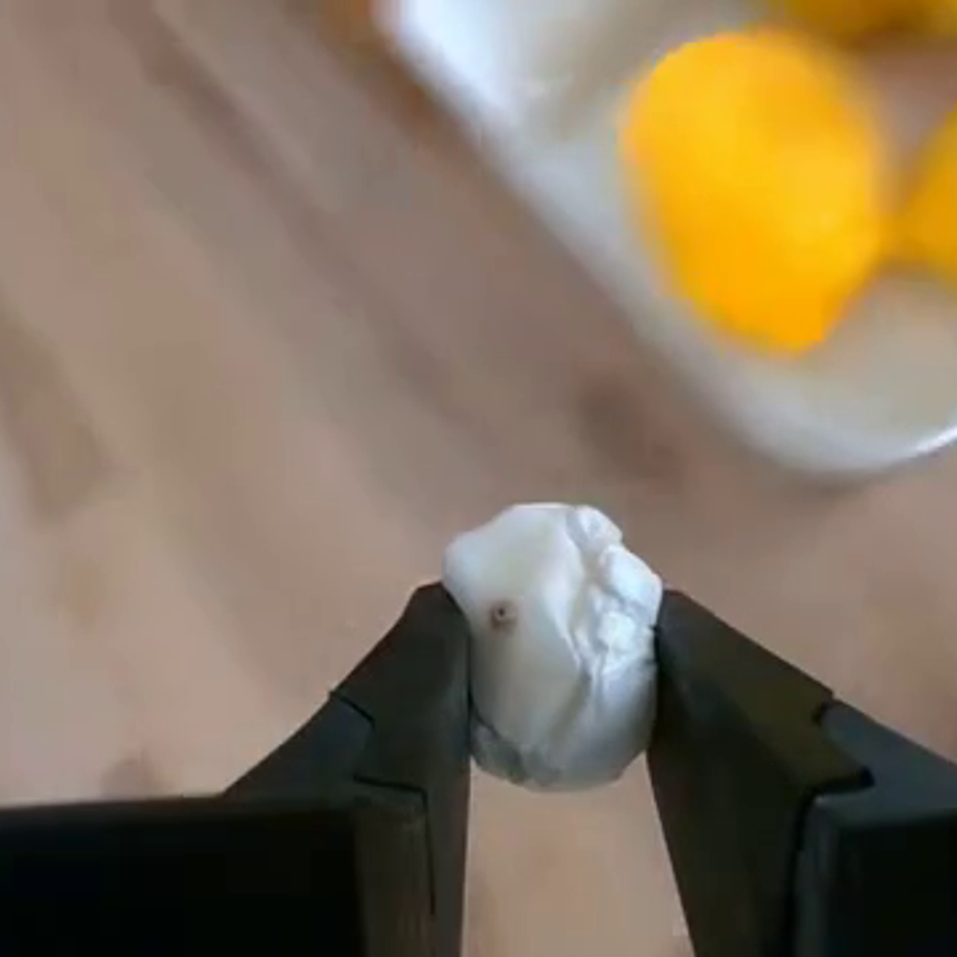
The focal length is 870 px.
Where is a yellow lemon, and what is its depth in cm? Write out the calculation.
Pixel: (750, 123)
Opposite edges: (631, 192), (883, 192)
Span in pixels = 883 - 631 = 252 px
Real span: about 5.1 cm
Depth = focal length * real span / span in pixels = 870 * 5.1 / 252 = 17.6 cm
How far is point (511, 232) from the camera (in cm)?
23.7
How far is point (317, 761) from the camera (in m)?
0.064
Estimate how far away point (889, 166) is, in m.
0.178
